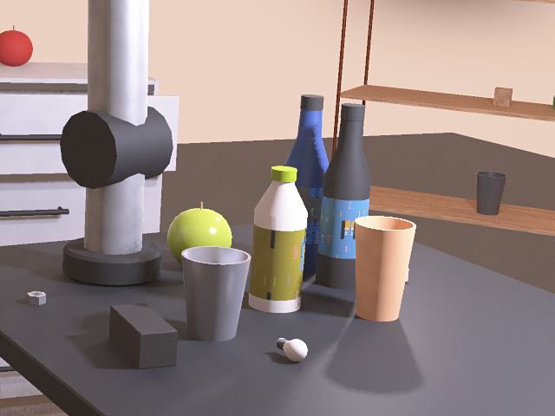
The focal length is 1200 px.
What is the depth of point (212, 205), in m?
5.128
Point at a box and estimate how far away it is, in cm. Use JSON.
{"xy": [143, 335], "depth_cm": 118.6}
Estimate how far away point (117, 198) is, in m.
1.459
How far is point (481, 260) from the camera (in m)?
4.532
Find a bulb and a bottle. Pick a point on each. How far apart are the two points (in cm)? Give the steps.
Bulb: pixel (293, 348), depth ~ 123.5 cm
Bottle: pixel (343, 203), depth ~ 149.6 cm
Difference across the image ~ 16.5 cm
Depth difference = 149.6 - 123.5 = 26.1 cm
Distance = sqrt(difference across the image**2 + depth difference**2) = sqrt(16.5**2 + 26.1**2) = 30.9 cm
